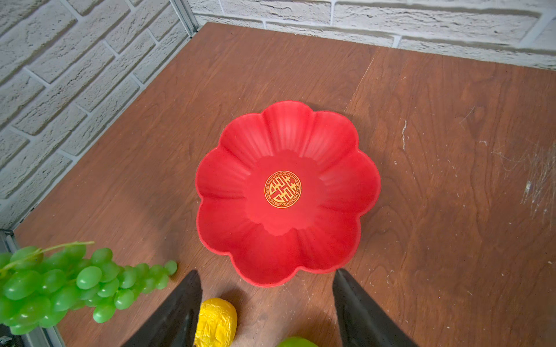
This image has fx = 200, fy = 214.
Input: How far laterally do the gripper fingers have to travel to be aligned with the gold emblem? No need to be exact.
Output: 3 centimeters to the right
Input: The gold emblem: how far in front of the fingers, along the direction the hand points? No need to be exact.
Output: about 21 centimeters
